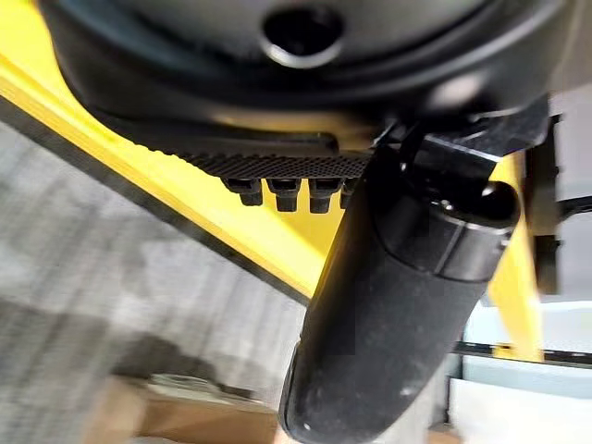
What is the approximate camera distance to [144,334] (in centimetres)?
56.3

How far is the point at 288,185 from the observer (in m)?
0.147

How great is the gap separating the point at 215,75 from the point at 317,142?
1.01 inches

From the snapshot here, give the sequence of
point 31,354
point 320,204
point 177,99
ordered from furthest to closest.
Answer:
1. point 31,354
2. point 320,204
3. point 177,99

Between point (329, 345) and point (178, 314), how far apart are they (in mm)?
618

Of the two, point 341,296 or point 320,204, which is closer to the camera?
point 341,296

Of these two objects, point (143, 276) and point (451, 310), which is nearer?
point (451, 310)

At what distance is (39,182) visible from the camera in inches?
18.13

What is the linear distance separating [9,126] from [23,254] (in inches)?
8.08

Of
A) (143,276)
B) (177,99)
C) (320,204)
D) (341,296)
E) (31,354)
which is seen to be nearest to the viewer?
(177,99)

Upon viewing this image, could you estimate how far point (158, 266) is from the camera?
592 mm

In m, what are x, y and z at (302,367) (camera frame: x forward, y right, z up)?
(0.098, -0.002, -0.046)

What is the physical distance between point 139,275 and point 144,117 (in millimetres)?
597

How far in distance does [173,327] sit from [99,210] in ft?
0.908

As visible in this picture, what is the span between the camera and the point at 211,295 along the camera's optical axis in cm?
67.7

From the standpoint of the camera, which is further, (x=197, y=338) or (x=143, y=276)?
(x=197, y=338)

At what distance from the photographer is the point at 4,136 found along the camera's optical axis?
1.410ft

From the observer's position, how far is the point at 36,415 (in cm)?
43.3

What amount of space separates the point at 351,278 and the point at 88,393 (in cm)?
62.6

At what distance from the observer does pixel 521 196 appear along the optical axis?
396mm

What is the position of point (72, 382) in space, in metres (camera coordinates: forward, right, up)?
(0.473, -0.400, -0.250)

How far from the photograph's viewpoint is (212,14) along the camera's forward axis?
4.5 centimetres

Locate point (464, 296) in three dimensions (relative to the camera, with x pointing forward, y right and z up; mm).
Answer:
(72, 40, -16)
